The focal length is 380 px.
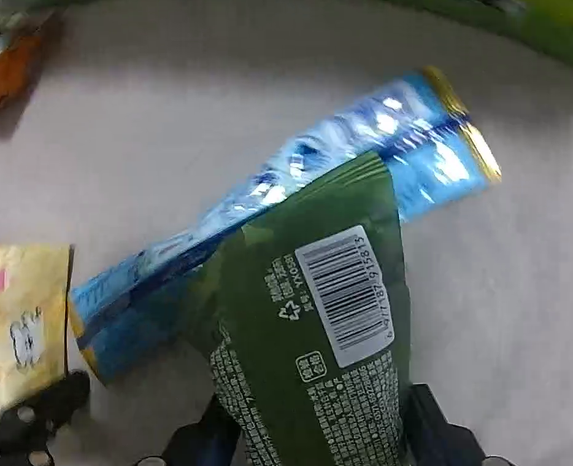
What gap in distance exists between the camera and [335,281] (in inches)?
3.11

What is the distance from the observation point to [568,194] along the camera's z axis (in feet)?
0.346

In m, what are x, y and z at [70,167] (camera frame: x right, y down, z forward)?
(-0.096, -0.032, 0.148)

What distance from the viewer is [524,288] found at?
10.8cm

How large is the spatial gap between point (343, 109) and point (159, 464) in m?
0.116

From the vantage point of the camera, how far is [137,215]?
0.139m

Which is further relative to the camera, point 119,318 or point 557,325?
point 119,318

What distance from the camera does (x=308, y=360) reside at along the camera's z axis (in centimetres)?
8.1

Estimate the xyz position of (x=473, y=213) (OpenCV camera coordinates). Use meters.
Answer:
(0.060, -0.008, 0.113)

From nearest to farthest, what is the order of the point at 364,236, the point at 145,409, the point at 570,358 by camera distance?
the point at 364,236
the point at 570,358
the point at 145,409

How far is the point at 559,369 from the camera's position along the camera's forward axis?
0.337ft

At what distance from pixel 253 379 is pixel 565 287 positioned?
0.108 metres

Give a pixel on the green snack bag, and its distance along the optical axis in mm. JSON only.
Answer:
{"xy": [324, 345], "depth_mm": 80}

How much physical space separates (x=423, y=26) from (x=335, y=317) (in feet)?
0.357

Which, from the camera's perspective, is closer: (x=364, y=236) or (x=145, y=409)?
(x=364, y=236)

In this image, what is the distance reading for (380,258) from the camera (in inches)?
3.16

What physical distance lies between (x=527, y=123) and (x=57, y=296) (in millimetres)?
198

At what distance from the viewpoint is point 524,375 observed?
106 mm
